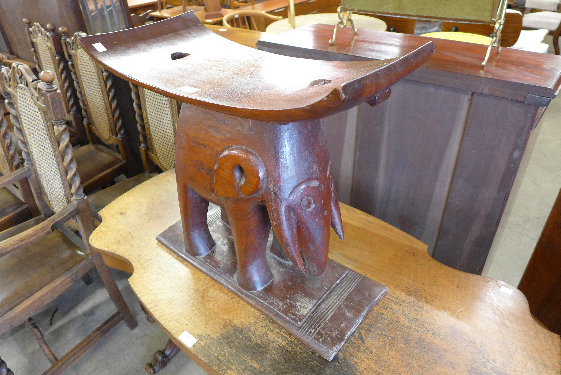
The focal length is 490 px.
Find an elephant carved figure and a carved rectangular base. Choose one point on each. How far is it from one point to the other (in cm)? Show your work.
Elephant carved figure: pixel (256, 190), depth ≈ 69.0 cm
Carved rectangular base: pixel (289, 289), depth ≈ 84.4 cm
Gap in the image plane ≈ 17.9 cm
Depth gap = 84.4 - 69.0 = 15.4 cm
Distance = √(gap in the image plane² + depth gap²) = √(17.9² + 15.4²) = 23.6 cm
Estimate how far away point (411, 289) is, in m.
0.878
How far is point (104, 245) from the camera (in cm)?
100.0
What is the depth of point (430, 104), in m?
0.948
